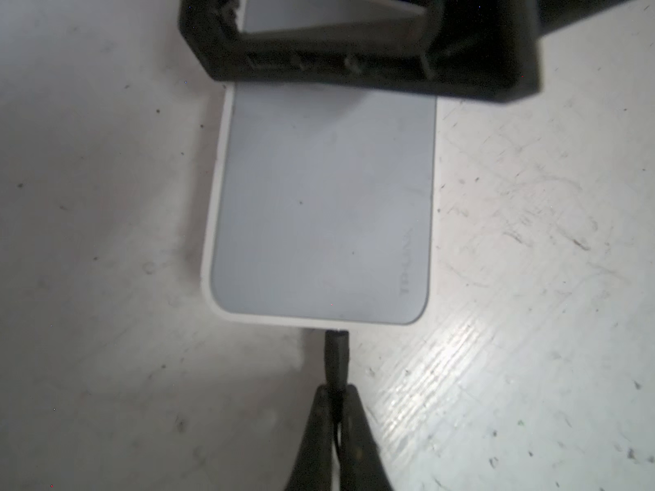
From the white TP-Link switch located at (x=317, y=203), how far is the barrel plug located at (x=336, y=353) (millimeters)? They're about 49 millimeters apart.
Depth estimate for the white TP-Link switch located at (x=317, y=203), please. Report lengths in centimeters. 8.8 centimeters from the camera.
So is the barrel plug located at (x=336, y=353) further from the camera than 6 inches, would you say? No.
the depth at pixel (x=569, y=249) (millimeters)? Approximately 115 millimeters.
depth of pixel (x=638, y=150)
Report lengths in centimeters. Pixel (x=638, y=150) sits about 12.3 centimeters away.
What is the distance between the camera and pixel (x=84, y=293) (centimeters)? 9.4 centimeters from the camera.
